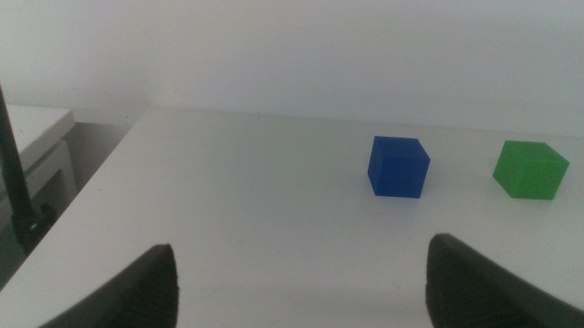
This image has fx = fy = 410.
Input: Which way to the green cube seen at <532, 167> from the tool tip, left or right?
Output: right
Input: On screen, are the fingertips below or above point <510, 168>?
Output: below
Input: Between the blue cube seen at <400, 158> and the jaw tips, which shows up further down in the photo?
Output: the jaw tips
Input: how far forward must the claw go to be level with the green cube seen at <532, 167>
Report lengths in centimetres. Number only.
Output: 31.8
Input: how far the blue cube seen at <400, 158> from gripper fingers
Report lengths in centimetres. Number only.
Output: 33.8
